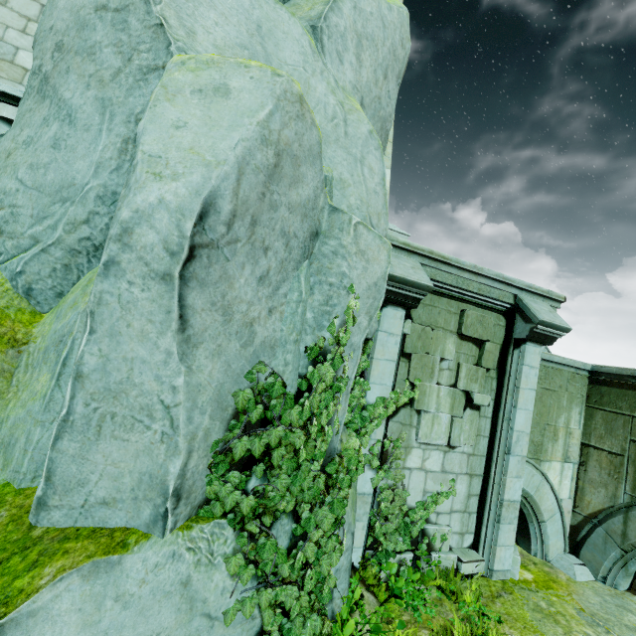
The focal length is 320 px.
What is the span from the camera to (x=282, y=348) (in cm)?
326

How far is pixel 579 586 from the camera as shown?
6.80 m

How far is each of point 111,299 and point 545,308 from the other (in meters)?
7.74

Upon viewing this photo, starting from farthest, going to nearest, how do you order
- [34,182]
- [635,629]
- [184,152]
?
[635,629], [34,182], [184,152]

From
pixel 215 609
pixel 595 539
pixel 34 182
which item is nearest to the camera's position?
pixel 215 609

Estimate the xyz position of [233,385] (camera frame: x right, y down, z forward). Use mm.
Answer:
(-758, 599, 2838)

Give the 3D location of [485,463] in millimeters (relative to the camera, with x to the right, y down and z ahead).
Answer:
(3563, 3097, 6766)

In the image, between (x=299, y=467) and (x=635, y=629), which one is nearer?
(x=299, y=467)

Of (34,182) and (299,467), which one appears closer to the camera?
(299,467)

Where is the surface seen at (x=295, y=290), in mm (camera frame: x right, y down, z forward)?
(-236, -289, 3361)

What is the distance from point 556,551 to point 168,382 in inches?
392

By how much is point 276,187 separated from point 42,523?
3355mm

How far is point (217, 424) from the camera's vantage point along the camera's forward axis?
274 centimetres

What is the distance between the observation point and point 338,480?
313 centimetres

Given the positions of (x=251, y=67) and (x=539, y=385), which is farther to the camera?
(x=539, y=385)

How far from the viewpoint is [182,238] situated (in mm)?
2293

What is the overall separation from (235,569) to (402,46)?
8.32m

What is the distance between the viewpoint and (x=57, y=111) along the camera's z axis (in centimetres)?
363

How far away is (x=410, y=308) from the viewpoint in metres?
5.78

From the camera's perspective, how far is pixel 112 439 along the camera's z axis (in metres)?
2.44

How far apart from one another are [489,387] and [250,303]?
6052 millimetres

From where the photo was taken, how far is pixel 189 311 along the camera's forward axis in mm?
2438

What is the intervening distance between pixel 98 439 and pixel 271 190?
2.47m
